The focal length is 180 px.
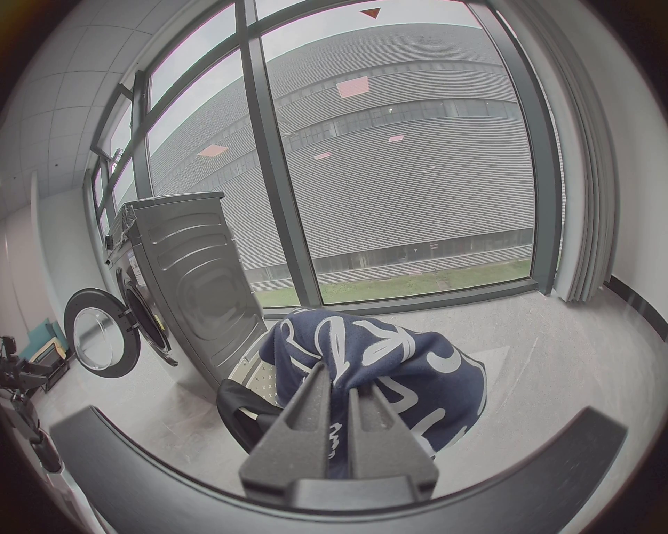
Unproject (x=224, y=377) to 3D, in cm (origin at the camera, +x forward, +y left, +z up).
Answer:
(54.5, 41.3, -41.5)

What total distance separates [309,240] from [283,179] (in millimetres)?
383

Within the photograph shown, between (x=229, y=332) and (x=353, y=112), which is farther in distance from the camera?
(x=353, y=112)

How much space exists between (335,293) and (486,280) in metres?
0.986

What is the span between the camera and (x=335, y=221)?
985 millimetres

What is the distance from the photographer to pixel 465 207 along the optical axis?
2.629 ft

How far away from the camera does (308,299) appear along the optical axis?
103.9 cm

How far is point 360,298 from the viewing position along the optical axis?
45.18 inches

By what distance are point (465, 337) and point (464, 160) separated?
0.868 meters

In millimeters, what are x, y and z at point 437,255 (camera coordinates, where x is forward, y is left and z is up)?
(939, -580, 62)

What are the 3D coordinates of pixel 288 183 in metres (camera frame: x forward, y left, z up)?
(0.931, 0.259, 0.458)

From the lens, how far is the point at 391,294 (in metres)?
1.095

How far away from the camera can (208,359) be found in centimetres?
50.3

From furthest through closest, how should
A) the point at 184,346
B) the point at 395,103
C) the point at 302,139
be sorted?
1. the point at 302,139
2. the point at 395,103
3. the point at 184,346

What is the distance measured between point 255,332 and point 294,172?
84.8cm

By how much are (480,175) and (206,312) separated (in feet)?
4.484

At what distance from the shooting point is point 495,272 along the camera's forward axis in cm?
89.1

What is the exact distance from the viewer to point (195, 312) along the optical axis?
1.629 feet

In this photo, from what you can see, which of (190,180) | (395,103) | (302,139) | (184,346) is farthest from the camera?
(190,180)

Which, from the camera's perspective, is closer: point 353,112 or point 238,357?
point 238,357

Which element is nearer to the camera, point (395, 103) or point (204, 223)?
point (204, 223)

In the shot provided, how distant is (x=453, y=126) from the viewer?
2.142ft

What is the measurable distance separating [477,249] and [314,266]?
0.984 meters
